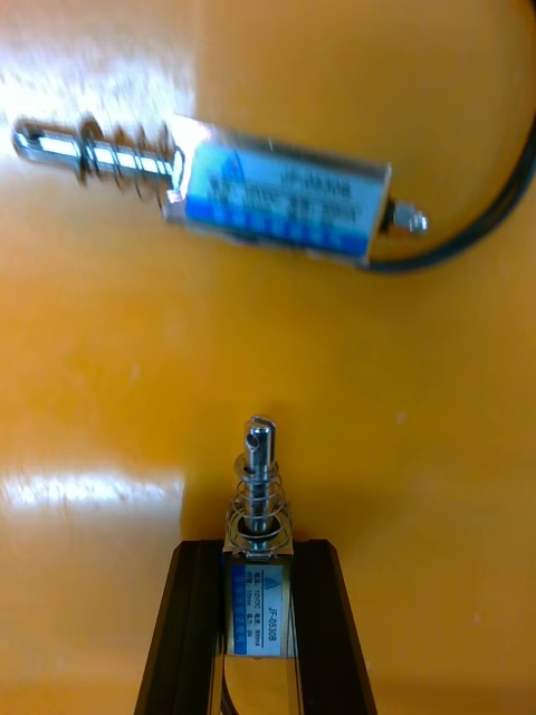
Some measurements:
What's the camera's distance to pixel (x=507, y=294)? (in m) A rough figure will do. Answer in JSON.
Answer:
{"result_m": 0.08}
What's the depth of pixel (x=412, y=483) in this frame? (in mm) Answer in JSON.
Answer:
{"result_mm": 96}
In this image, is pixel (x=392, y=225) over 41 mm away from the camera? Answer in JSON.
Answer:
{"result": true}
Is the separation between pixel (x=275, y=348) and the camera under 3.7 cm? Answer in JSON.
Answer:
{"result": false}
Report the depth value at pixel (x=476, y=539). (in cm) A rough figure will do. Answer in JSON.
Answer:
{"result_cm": 10}
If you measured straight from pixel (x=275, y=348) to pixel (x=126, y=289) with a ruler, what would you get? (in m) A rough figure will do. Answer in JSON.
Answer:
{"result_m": 0.03}
